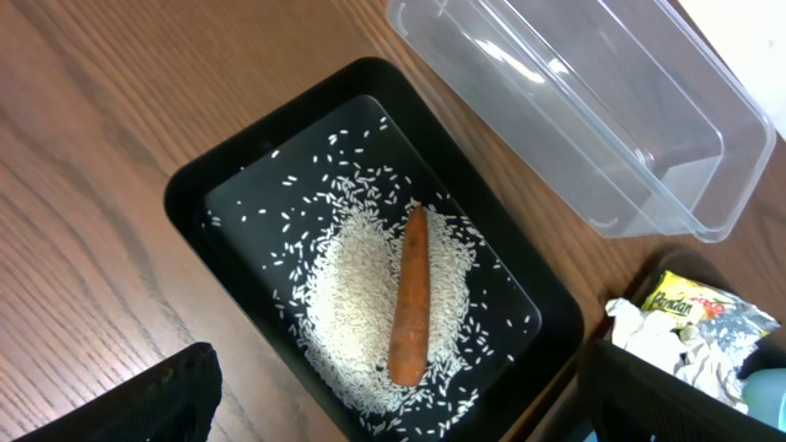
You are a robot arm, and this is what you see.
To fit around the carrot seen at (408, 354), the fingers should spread 2.2 centimetres.
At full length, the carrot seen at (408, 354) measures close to 12.6 centimetres.
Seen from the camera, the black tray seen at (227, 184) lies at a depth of 28.4 centimetres.
